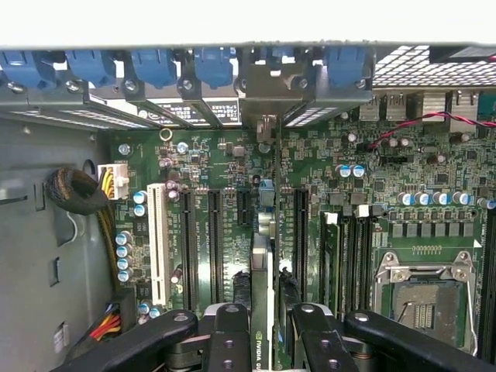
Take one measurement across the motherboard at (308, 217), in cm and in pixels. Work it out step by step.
Real span ≈ 27.1 cm
Opposite edges: (121, 200), (486, 234)
Apparent span = √((486 − 121)² + (234 − 200)²) = 367 px
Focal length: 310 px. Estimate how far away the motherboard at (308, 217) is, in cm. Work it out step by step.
Depth = focal length × real span ÷ apparent span = 310 × 27.1 ÷ 367 = 22.9 cm
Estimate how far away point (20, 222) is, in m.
0.14
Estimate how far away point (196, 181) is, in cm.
22.0
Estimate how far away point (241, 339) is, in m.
0.09
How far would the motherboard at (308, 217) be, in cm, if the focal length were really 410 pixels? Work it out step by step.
Depth = focal length × real span ÷ apparent span = 410 × 27.1 ÷ 367 = 30.3 cm
